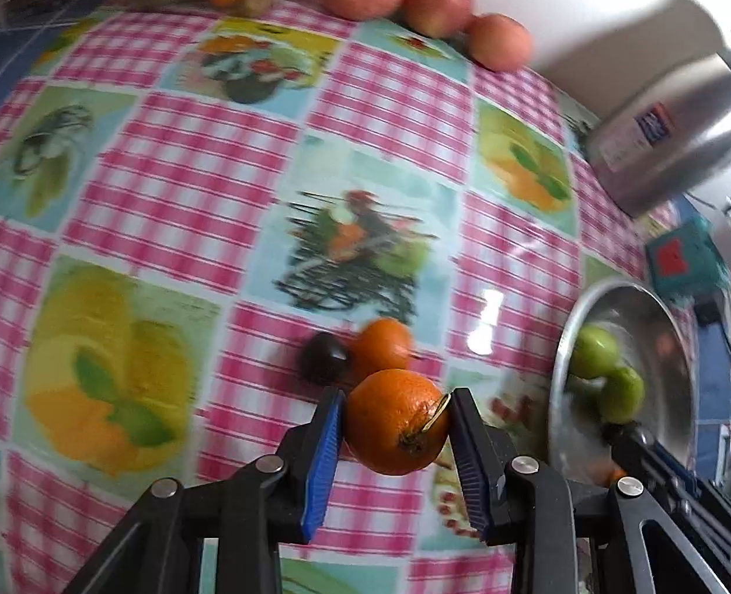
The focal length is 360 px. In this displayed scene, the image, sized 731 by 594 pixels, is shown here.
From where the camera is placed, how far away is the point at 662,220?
0.364 metres

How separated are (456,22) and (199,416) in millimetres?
400

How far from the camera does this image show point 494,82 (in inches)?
12.30

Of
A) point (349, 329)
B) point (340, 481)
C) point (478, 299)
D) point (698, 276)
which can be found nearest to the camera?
point (340, 481)

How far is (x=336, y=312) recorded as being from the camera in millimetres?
197

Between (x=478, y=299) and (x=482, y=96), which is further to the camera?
(x=482, y=96)

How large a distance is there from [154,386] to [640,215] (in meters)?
0.488

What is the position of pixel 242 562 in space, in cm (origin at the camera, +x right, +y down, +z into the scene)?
(-2.2, 4.4, 4.6)

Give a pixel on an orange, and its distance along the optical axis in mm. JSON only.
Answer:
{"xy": [395, 426], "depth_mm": 98}

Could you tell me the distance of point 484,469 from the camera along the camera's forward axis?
69 mm

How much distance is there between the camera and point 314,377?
6.64 inches

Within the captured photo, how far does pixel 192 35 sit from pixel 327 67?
0.413ft

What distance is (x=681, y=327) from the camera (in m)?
0.315

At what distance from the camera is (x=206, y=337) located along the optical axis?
0.565ft

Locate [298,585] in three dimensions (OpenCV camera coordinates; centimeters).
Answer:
(-3.9, 15.4, 14.4)

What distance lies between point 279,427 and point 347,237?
114 mm

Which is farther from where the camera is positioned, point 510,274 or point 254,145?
point 510,274

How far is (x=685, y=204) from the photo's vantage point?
43.0 cm
